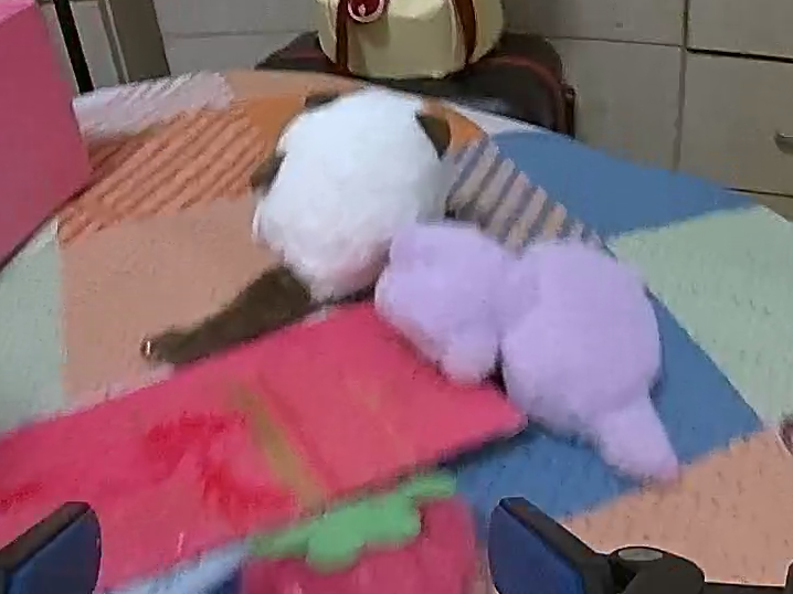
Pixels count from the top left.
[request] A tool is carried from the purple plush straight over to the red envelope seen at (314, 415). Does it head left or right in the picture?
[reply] Left
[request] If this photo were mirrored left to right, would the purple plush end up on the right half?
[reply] No
